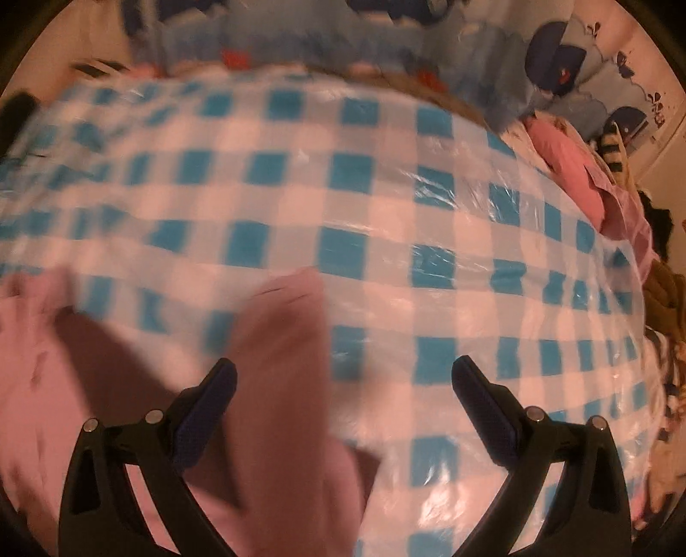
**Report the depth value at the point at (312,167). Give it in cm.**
32.0 centimeters

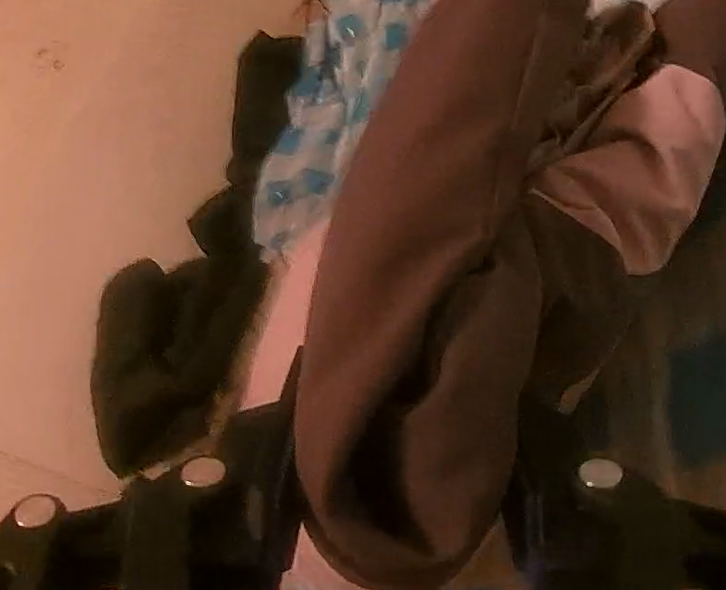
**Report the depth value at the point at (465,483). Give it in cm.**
8.3 centimeters

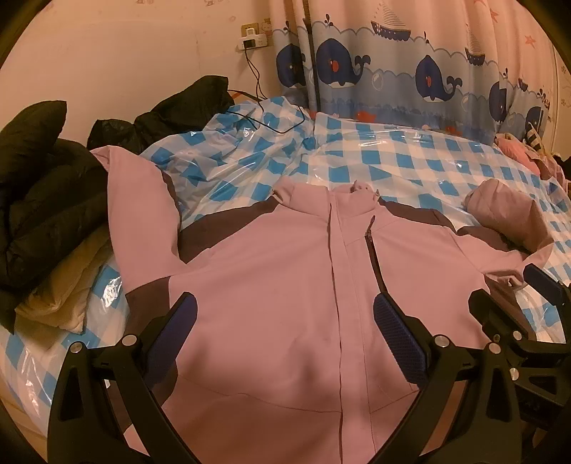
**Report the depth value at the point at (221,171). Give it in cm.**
48.1 centimeters

